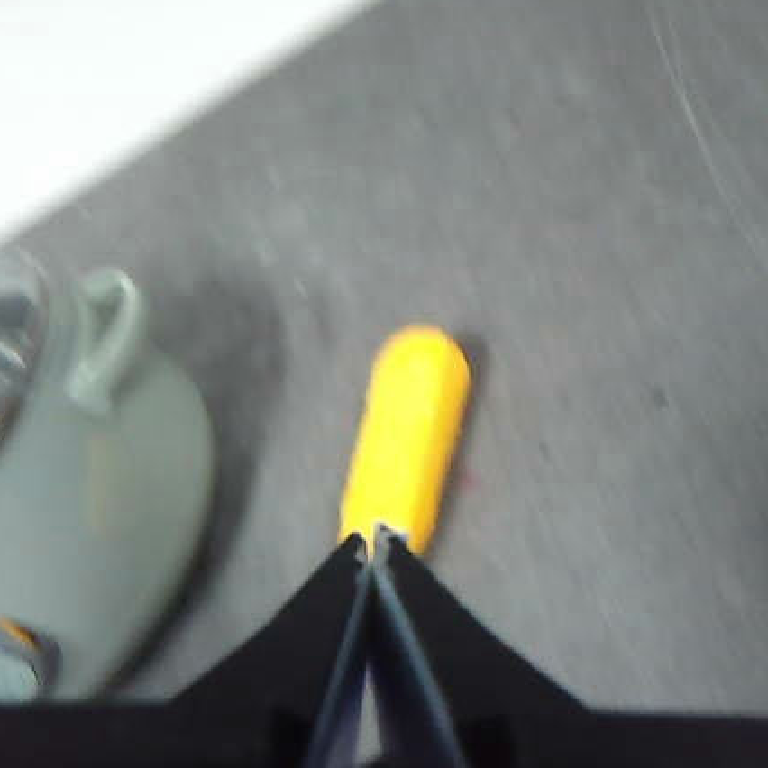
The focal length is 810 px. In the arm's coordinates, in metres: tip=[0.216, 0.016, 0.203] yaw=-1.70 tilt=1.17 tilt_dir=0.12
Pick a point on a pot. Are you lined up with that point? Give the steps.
Pot: at (62, 487)
Spot straight below the gripper: below the image
Offset right in the image ~ -0.198 m
Offset up in the image ~ 0.134 m
Image right, in the arm's axes = (cos(yaw), sin(yaw)) = (cos(-1.70), sin(-1.70)) = (-0.129, -0.992)
Image up, in the arm's axes = (-sin(yaw), cos(yaw)) = (0.992, -0.129)
Move = offset right * image right + offset up * image up = -0.198 * (-0.129, -0.992) + 0.134 * (0.992, -0.129) = (0.158, 0.179) m
Goal = tip + move = (0.216, 0.016) + (0.158, 0.179) = (0.374, 0.195) m
Distance to move = sqrt(0.158**2 + 0.179**2) = 0.239 m
Lined up (within 0.02 m)? 0.239 >= 0.02, so no
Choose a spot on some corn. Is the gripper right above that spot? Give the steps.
Corn: at (406, 429)
Spot straight below the gripper: below the image
Offset right in the image ~ -0.072 m
Offset up in the image ~ 0.164 m
Image right, in the arm's axes = (cos(yaw), sin(yaw)) = (cos(-1.70), sin(-1.70)) = (-0.129, -0.992)
Image up, in the arm's axes = (-sin(yaw), cos(yaw)) = (0.992, -0.129)
Move = offset right * image right + offset up * image up = -0.072 * (-0.129, -0.992) + 0.164 * (0.992, -0.129) = (0.172, 0.050) m
Goal = tip + move = (0.216, 0.016) + (0.172, 0.050) = (0.388, 0.066) m
Distance to move = sqrt(0.172**2 + 0.050**2) = 0.179 m
Lined up (within 0.02 m)? 0.179 >= 0.02, so no
